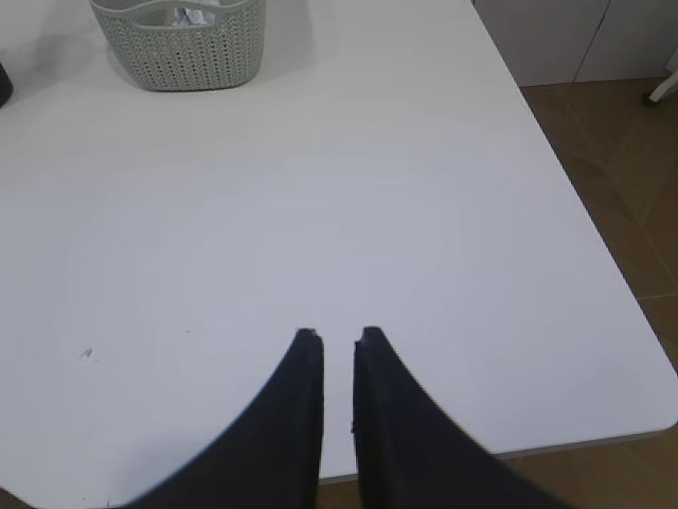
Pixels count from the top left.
point (622,180) minus point (18,246) depth = 97 centimeters
point (543,40) camera depth = 147 centimeters
point (318,398) camera depth = 10 centimeters
point (275,167) ↔ the basket at (179,49) distance = 13 centimeters
closer one (point (96,58), the basket at (179,49)) = the basket at (179,49)
point (471,141) camera range = 48 centimeters
Distance (point (471,141), point (318,398)) = 42 centimeters
point (275,167) depth = 45 centimeters
